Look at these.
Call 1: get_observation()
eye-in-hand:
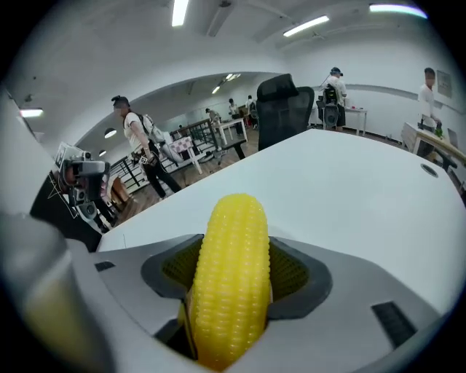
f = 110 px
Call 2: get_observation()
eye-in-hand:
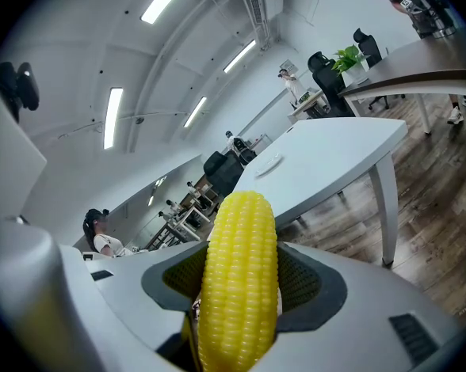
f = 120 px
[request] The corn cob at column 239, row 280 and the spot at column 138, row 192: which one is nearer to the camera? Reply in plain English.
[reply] Of the corn cob at column 239, row 280 and the spot at column 138, row 192, the shallower in depth is the corn cob at column 239, row 280.
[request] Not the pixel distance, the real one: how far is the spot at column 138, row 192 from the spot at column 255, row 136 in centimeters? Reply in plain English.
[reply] The direct distance between the spot at column 138, row 192 and the spot at column 255, row 136 works out to 441cm.
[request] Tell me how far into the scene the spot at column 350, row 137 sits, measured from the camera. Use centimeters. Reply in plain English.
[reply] The spot at column 350, row 137 sits 18cm from the camera.
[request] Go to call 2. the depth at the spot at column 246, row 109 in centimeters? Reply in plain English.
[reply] The distance between the lens and the spot at column 246, row 109 is 399cm.
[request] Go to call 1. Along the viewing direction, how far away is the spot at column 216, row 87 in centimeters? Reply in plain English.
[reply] The camera is separated from the spot at column 216, row 87 by 421cm.
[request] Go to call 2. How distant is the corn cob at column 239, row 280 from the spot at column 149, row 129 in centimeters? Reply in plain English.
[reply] The straight-line distance between the spot at column 149, row 129 and the corn cob at column 239, row 280 is 456cm.
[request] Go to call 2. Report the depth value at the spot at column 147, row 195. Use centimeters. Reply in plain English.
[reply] Relative to the camera, the spot at column 147, row 195 sits at a depth of 525cm.
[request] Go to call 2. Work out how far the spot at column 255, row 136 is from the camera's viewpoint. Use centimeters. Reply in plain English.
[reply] In camera coordinates, the spot at column 255, row 136 has a depth of 441cm.
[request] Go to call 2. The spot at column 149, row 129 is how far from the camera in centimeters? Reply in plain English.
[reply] Looking through the camera, the spot at column 149, row 129 is about 324cm away.
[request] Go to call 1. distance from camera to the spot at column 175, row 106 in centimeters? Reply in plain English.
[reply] By my estimate, the spot at column 175, row 106 is 401cm from the camera.
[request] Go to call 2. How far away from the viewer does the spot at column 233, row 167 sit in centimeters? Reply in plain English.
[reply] The distance from the camera to the spot at column 233, row 167 comes out to 138cm.
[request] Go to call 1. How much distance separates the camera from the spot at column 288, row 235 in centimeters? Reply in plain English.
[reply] From where the picture was taken, the spot at column 288, row 235 is about 11cm away.
